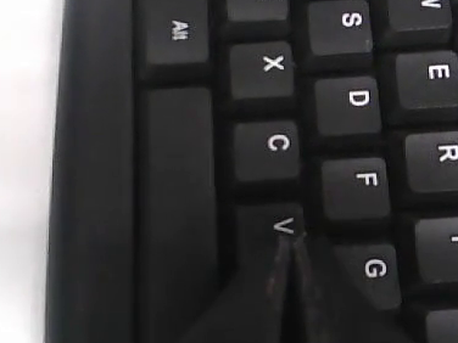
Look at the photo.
the keyboard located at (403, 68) L-R distance from jaws (inches; positive means left): -1
